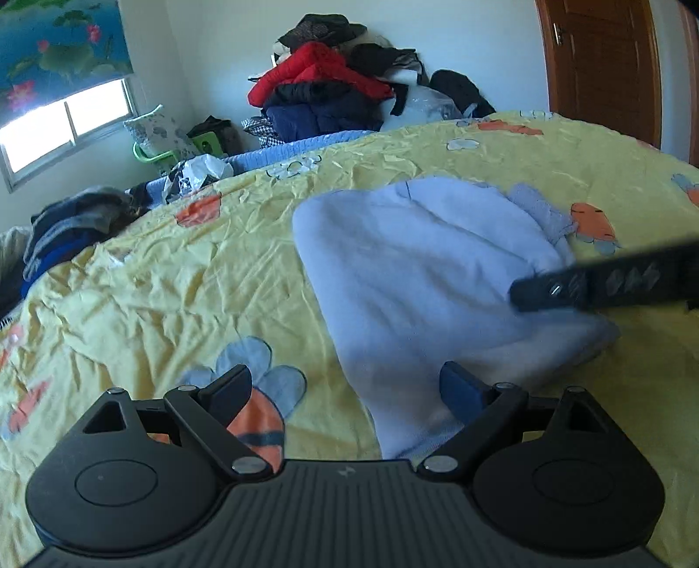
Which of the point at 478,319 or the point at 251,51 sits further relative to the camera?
the point at 251,51

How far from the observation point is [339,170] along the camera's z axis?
47.0 cm

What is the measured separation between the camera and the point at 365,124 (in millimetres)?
1374

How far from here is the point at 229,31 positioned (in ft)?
5.664

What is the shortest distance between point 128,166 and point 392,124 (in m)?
1.750

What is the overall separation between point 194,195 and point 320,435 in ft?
1.882

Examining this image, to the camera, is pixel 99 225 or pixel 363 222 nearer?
pixel 363 222

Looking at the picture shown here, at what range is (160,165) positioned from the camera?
1660mm

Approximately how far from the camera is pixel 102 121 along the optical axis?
1.532 metres

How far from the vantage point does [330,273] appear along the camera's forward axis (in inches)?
8.34

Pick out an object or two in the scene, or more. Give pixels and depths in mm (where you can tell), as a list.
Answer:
- window (66, 127)
- door (602, 61)
- yellow bedspread (175, 284): 300 mm

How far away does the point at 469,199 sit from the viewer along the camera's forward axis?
0.243 meters

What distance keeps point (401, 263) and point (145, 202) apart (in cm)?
102.0

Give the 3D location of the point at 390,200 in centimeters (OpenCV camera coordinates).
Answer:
(4.1, -8.1, 28.5)

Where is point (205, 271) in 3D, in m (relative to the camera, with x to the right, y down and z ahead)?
(-0.140, -0.019, 0.306)

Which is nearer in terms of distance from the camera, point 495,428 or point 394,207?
point 495,428

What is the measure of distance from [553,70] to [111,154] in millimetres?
2834

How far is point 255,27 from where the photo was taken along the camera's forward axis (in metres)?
1.670
